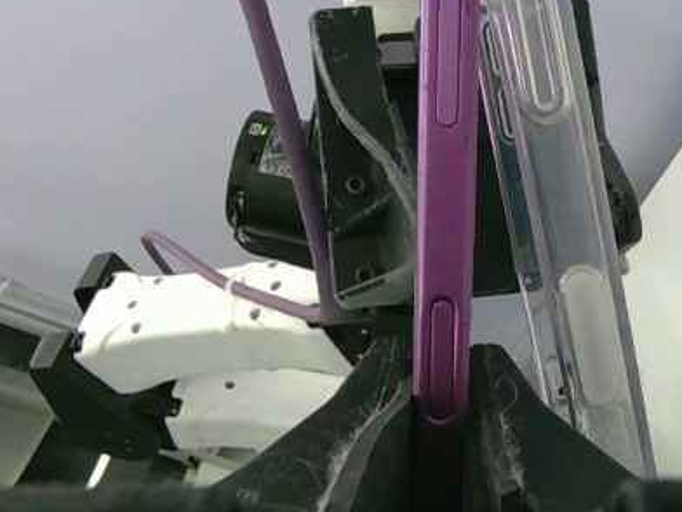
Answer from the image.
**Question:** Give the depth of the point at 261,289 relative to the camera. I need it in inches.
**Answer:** roughly 16.9 in

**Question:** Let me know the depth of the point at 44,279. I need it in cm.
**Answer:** roughly 86.3 cm

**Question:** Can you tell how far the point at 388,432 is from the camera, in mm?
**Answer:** roughly 95 mm

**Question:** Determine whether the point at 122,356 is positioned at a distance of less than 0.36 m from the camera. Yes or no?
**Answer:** no

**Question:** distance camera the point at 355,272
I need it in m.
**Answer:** roughly 0.244 m

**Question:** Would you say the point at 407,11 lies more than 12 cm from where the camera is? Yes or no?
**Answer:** yes

